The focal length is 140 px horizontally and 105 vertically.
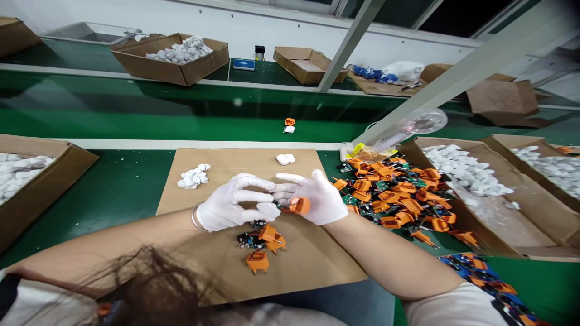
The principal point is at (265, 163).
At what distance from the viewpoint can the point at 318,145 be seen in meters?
0.44

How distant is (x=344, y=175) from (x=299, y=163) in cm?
13.0

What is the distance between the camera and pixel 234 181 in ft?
0.74

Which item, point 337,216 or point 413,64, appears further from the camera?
point 413,64

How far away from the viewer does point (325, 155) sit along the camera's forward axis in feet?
1.41

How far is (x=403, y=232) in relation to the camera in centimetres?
32.4

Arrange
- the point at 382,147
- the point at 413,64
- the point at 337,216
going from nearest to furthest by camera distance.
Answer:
the point at 337,216 → the point at 382,147 → the point at 413,64

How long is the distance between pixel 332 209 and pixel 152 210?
33.6 centimetres

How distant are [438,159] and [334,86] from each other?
1.990 feet

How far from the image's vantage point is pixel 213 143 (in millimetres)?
394

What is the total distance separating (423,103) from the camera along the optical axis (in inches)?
11.35

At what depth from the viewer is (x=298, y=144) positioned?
1.415 feet

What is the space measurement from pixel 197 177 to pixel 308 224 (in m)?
0.27

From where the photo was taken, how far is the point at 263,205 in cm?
20.9

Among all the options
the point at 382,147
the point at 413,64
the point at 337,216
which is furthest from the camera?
the point at 413,64

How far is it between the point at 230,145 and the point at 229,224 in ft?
0.86

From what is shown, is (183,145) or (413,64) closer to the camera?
(183,145)

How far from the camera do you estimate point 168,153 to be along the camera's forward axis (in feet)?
1.21

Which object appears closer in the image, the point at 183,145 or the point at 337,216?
the point at 337,216

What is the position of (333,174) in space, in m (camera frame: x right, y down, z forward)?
(0.183, 0.039, 0.386)

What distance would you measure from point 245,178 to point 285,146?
0.23 meters

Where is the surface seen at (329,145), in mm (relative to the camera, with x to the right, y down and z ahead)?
(202, -78, 453)

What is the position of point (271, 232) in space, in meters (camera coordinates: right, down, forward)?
(0.011, 0.157, 0.249)
